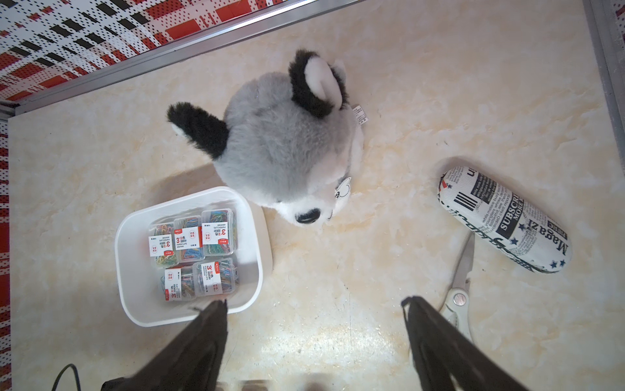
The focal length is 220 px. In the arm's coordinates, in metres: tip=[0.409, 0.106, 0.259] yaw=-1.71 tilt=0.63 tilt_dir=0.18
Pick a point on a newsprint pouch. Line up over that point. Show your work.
Newsprint pouch: pixel (503, 220)
Where the gripper would land: (351, 249)
Offset right in the picture ≈ 0.185 m
Offset up in the picture ≈ 0.041 m
Picture right, in the arm's axes = (cos(yaw), sin(yaw)) = (cos(-1.71), sin(-1.71)) = (-0.139, -0.990)
Picture up, in the arm's axes = (-sin(yaw), cos(yaw)) = (0.990, -0.139)
Move = offset right × picture right + offset up × picture up = 0.185 × (-0.139, -0.990) + 0.041 × (0.990, -0.139) = (0.015, -0.189) m
Goal = tip + move = (0.409, 0.106) + (0.015, -0.189) = (0.424, -0.083) m
Distance to move = √(0.015² + (-0.189)²) = 0.190 m
Already lined up (within 0.02 m)? 0.190 ≥ 0.02, so no
